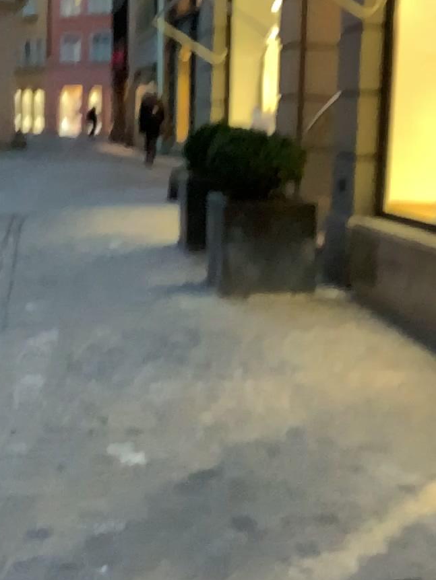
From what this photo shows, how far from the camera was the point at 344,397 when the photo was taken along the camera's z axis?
4.51 m

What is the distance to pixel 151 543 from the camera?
3054mm

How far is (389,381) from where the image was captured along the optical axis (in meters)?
4.75

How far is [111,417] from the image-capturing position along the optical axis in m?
4.21

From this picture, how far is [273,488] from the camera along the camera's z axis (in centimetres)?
349
